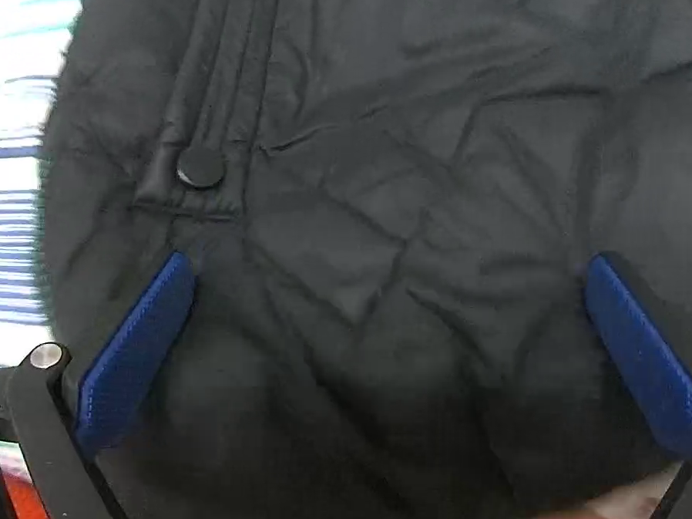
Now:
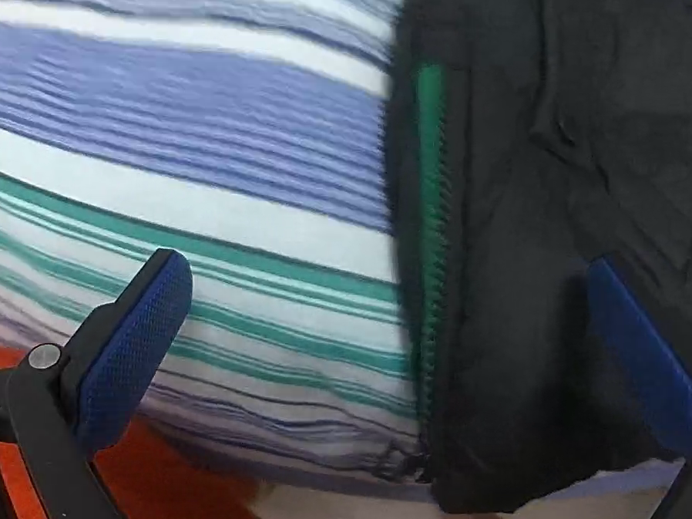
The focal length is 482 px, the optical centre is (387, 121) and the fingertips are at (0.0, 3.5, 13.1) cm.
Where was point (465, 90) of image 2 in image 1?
[56, 171]
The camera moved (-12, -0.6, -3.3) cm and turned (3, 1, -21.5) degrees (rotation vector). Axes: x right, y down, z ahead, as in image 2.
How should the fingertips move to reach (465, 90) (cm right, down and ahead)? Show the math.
Match in image 1: (56, 171)
Lens distortion: too large to triangulate
Depth by eye: about 14.8 cm
Right of the camera = (x - centre x) * depth / focal length = (465 - 387) * 14.8 / 482 = 2.4 cm
Down from the camera = (y - centre y) * depth / focal length = (90 - 121) * 14.8 / 482 = -1.0 cm
From the fingertips = (right, down, depth) - fingertips = (2.4, -1.0, 14.8) - (0.0, 3.5, 13.1) = (2.4, -4.5, 1.7) cm
Would the fingertips close on that exact spot? no
